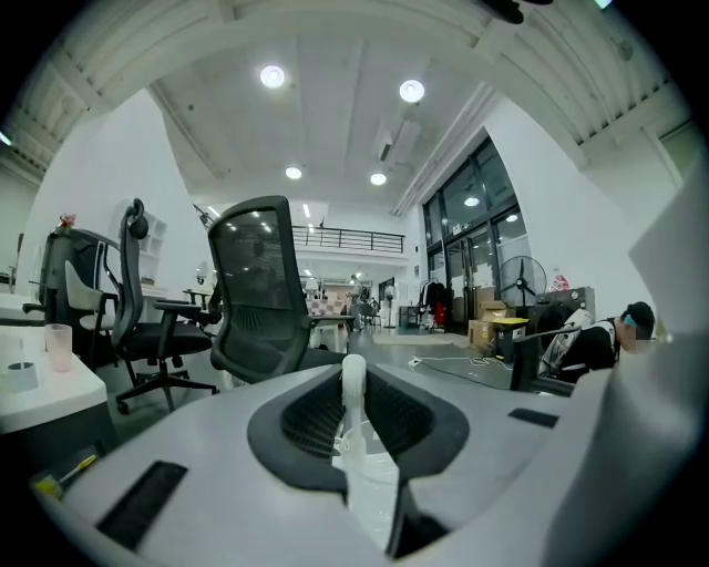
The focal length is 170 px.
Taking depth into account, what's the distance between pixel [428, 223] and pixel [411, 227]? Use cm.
~70.6 cm
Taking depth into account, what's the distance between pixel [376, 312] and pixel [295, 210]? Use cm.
~537.5 cm
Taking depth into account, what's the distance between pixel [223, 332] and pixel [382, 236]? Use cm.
~672.5 cm
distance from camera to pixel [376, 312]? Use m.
That's 5.229 m.
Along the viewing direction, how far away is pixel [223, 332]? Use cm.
It's roughly 59.6 cm from the lens.
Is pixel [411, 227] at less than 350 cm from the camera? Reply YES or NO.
NO
